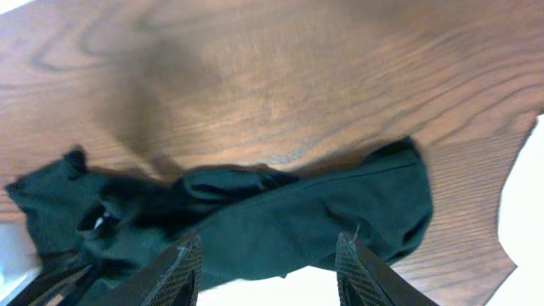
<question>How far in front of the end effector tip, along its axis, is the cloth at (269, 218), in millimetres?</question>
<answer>about 198 millimetres</answer>
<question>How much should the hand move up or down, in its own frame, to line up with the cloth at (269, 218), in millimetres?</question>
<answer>down 140 millimetres</answer>
